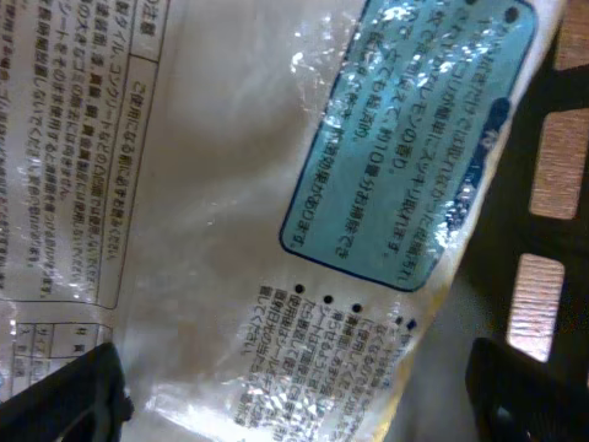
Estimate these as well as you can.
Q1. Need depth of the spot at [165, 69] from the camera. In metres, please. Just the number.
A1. 0.079

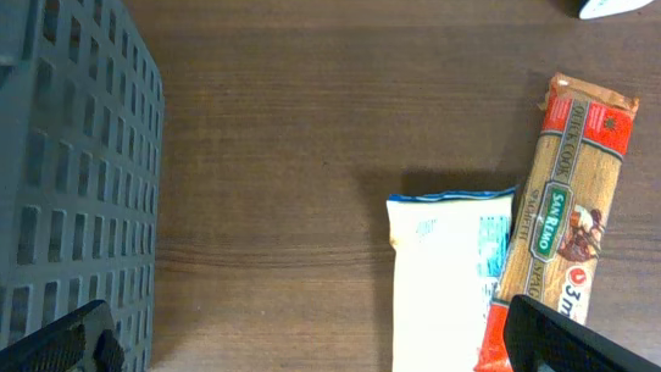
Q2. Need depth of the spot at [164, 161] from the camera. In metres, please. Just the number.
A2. 0.425

